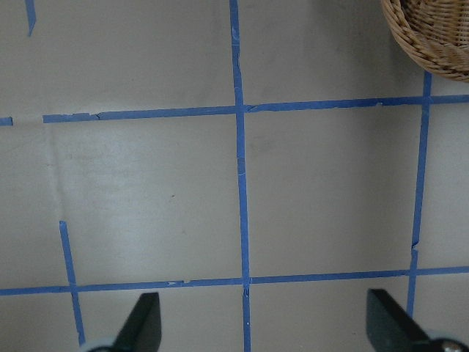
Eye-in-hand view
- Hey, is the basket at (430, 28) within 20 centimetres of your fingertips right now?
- Nope.
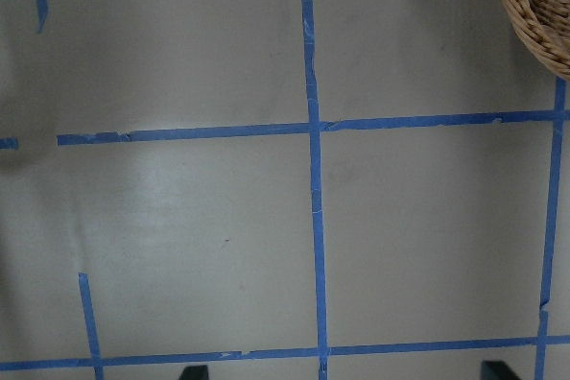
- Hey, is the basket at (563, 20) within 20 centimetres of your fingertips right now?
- Nope.
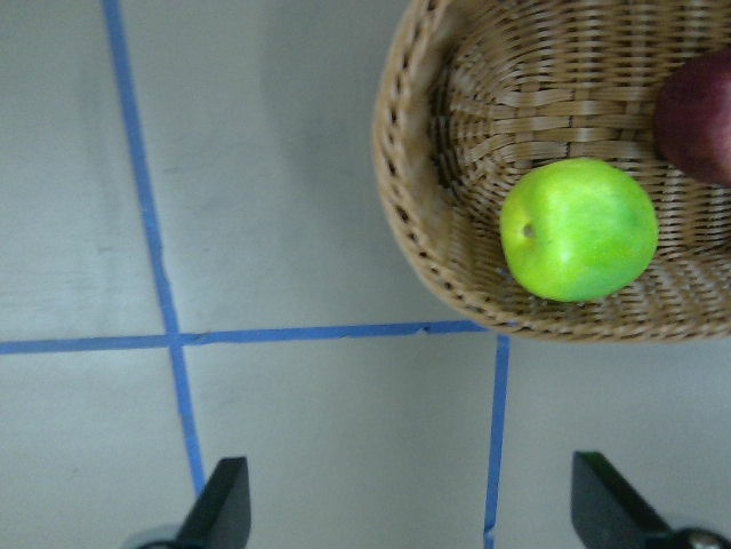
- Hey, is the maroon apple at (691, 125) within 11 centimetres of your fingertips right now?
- Nope.
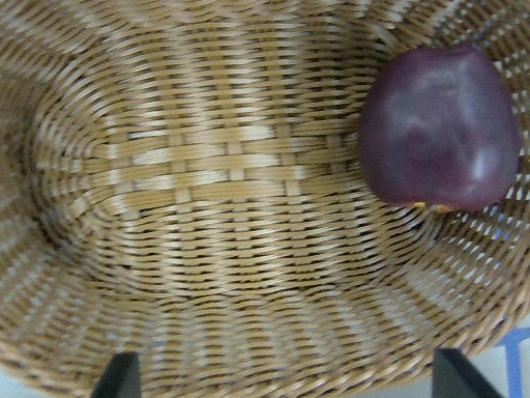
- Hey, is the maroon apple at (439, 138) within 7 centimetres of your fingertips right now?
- Nope.
